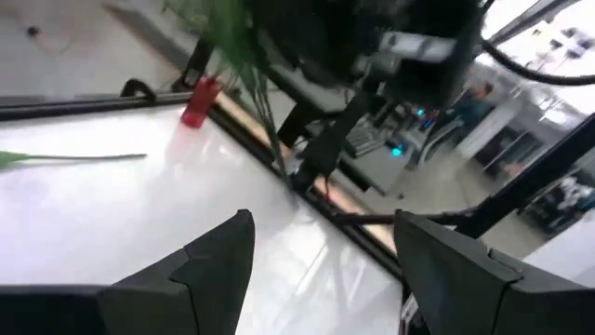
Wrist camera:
> From the camera, how far is the spot at pixel (398, 77), in centimeters?
The spot at pixel (398, 77) sits about 18.6 centimetres away.
> distance from camera to the spot at pixel (317, 122), in centimeters?
104.8 centimetres, roughly.
> Checking: how far is the spot at pixel (398, 77) from the spot at pixel (428, 57), in centimeters?
~2.3 centimetres
